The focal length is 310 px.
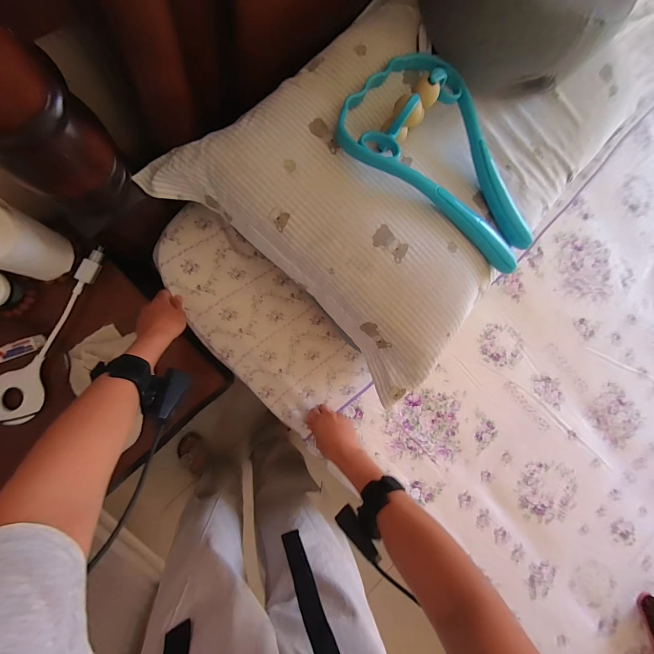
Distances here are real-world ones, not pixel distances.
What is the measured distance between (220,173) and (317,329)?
30.2 centimetres

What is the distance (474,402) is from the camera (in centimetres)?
68.7

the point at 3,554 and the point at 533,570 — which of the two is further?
the point at 533,570

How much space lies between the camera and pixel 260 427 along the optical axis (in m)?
1.05

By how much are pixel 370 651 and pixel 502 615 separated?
9.76 inches

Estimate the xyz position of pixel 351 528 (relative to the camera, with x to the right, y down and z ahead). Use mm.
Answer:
(33, 268, 410)

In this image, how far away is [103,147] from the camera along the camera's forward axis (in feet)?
1.09

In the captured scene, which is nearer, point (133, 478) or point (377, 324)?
point (377, 324)

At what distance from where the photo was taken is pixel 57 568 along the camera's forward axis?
19.6 centimetres

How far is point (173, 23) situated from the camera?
292 mm

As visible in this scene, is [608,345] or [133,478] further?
[133,478]

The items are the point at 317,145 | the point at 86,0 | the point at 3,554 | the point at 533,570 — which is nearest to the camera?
the point at 3,554

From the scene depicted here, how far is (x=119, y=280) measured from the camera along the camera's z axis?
0.54 m

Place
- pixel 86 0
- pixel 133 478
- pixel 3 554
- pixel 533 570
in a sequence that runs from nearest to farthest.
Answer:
pixel 3 554
pixel 86 0
pixel 533 570
pixel 133 478

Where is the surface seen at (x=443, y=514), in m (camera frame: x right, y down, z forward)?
(0.249, 0.402, 0.661)

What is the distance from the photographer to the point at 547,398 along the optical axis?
74.3 cm

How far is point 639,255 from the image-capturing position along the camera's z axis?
814 millimetres

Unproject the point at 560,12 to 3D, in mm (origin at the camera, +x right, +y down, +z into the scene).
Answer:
(255, -343, 337)

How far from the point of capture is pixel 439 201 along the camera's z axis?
39.6cm

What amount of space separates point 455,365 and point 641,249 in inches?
25.47

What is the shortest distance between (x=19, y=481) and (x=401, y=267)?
16.15 inches

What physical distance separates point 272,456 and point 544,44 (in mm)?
957

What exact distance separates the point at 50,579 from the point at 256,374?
1.248 ft
